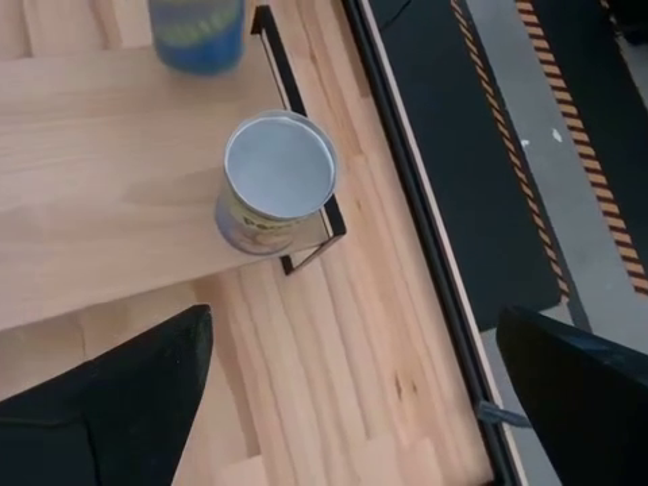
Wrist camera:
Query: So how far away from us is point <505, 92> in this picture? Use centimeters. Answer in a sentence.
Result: By my estimate, point <505, 92> is 179 cm from the camera.
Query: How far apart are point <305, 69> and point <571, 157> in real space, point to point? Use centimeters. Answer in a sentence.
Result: As the crow flies, point <305, 69> to point <571, 157> is 162 cm.
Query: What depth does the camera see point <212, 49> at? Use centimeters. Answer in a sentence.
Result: The z-distance from the camera to point <212, 49> is 32 cm.
